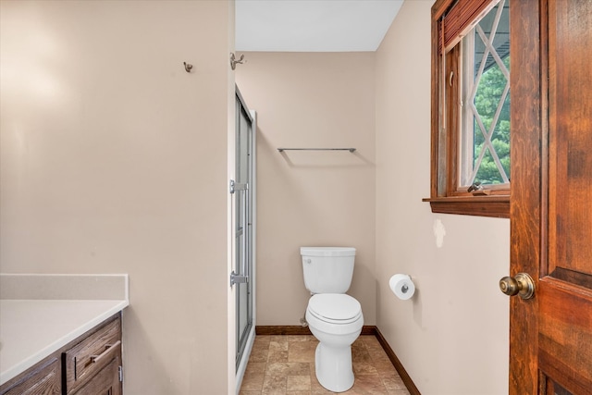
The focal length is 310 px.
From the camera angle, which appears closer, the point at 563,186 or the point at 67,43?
the point at 563,186

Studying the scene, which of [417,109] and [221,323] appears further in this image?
[417,109]

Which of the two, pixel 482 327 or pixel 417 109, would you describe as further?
pixel 417 109

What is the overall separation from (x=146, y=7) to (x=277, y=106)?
1.39 meters

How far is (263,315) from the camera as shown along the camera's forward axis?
106 inches

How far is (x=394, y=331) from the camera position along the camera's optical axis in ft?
7.29

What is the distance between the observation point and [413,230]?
1.89 meters

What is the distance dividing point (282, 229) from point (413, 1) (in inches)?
73.2

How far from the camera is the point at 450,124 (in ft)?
5.11

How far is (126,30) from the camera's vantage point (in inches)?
54.6

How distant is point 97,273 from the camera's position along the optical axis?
1.40 m

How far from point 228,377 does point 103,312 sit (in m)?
0.61

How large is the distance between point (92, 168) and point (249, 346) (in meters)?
1.66

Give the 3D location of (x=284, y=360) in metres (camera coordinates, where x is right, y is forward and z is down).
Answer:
(-0.08, 2.26, 1.18)

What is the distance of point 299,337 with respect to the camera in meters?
2.63

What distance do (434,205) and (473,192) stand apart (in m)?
0.26

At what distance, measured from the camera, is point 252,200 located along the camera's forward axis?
2592mm

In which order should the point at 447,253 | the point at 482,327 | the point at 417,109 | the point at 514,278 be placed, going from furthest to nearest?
the point at 417,109
the point at 447,253
the point at 482,327
the point at 514,278

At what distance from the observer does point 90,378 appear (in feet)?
3.73

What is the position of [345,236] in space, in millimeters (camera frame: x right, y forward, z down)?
(426, 2688, 334)

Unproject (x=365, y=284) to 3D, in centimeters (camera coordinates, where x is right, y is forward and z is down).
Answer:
(61, 271, 75)

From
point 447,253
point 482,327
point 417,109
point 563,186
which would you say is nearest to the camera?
point 563,186

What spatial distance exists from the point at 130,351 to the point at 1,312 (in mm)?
511
